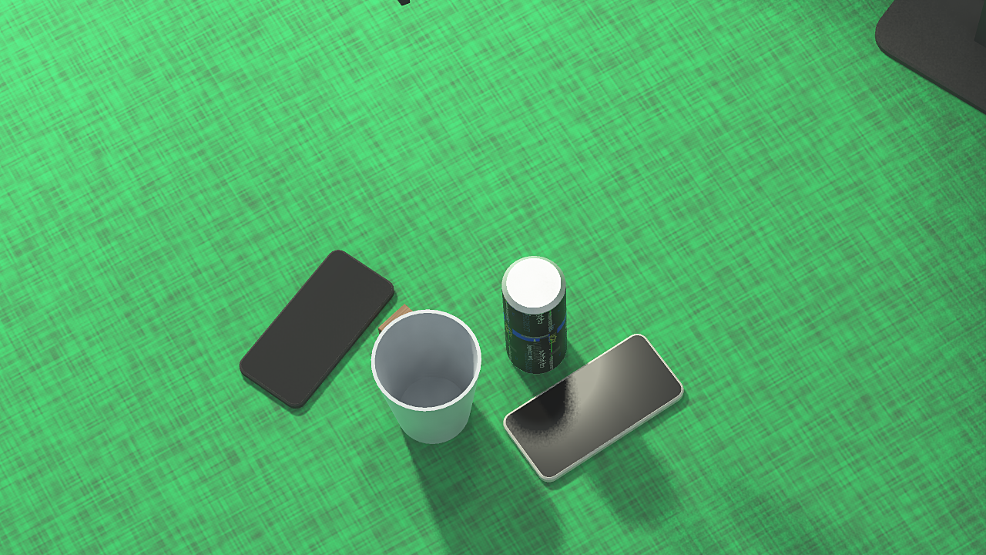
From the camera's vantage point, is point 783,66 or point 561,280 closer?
point 561,280

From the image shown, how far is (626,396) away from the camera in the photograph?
7.344ft

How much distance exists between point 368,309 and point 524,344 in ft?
0.528

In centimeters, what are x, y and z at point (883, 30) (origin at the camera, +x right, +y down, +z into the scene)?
(35.7, -22.6, 238.1)

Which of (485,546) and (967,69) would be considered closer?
(485,546)

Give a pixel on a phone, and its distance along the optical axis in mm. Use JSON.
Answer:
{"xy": [316, 328], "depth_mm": 2275}

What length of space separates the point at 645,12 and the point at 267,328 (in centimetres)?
46.4

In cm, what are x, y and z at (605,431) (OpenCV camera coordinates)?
(9.6, 13.1, 222.5)

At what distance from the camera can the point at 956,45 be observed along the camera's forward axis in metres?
2.372

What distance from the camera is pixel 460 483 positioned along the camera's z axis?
221.8 cm

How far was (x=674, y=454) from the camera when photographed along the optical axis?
2223 millimetres

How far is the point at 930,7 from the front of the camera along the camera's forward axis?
239.0 cm

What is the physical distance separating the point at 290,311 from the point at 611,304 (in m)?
0.281

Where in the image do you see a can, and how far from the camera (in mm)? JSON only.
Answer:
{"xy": [534, 314], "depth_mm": 2142}

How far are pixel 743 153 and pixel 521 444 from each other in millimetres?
346

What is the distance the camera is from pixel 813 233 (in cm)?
230.8

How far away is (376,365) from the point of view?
2.156 meters

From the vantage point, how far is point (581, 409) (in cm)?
223.5
